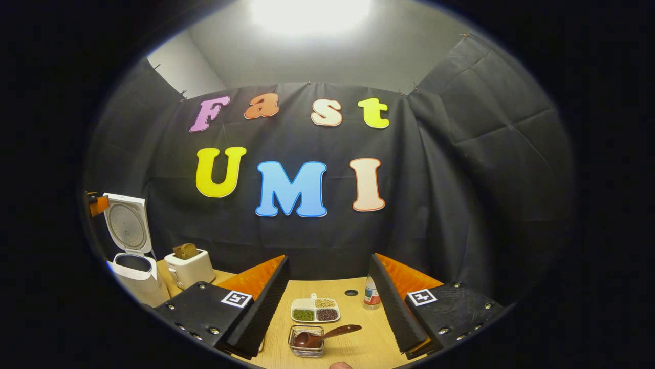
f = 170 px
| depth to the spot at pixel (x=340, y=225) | 83 centimeters. |
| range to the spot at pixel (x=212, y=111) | 88 centimeters. |
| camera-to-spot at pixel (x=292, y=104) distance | 97 centimeters. |
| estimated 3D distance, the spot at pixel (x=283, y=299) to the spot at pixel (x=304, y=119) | 108 centimeters. |
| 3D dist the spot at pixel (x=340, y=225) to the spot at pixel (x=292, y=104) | 92 centimeters. |
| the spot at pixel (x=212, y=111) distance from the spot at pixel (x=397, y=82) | 245 centimeters. |
